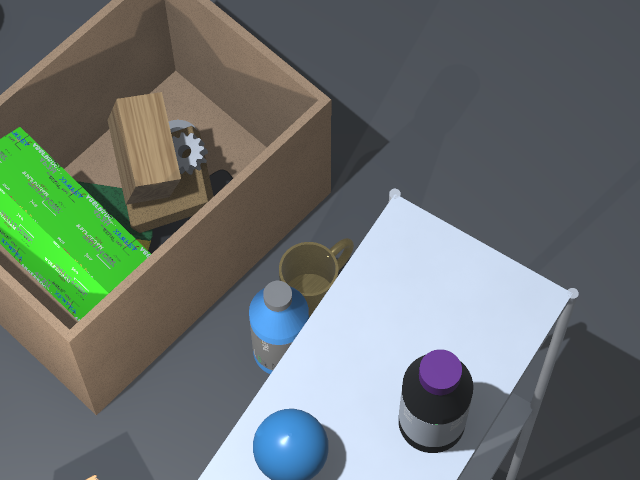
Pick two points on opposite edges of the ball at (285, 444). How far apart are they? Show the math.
Physical size ≈ 5.5 cm
Endpoints: (253, 444), (327, 444)
Size in pixels = 327 − 253 = 74 px
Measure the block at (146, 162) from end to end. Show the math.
Physical size ≈ 11.9 cm
Endpoints: (132, 96), (155, 199)
Size in pixels = √((155 − 132)² + (199 − 96)²) = 106 px
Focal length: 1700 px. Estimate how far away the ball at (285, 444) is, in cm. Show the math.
Distance from the camera = focal length × physical size / size in pixels = 1700 × 5.5 / 74 = 126.4 cm
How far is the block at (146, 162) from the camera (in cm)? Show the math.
Distance from the camera = focal length × physical size / size in pixels = 1700 × 11.9 / 106 = 190.8 cm
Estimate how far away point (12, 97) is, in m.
1.806
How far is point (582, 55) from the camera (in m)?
2.077
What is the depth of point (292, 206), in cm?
192.7
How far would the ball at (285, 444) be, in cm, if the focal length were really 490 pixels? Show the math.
Distance from the camera = focal length × physical size / size in pixels = 490 × 5.5 / 74 = 36.4 cm
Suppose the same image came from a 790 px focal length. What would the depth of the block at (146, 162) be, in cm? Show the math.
Distance from the camera = focal length × physical size / size in pixels = 790 × 11.9 / 106 = 88.7 cm
